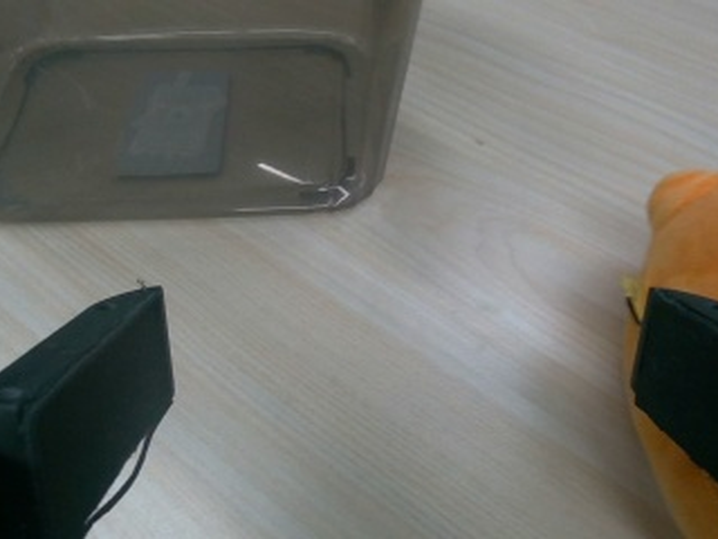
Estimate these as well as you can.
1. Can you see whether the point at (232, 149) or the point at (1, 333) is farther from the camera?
I think the point at (232, 149).
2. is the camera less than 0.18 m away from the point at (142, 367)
Yes.
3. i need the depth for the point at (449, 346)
It's 0.192 m away.
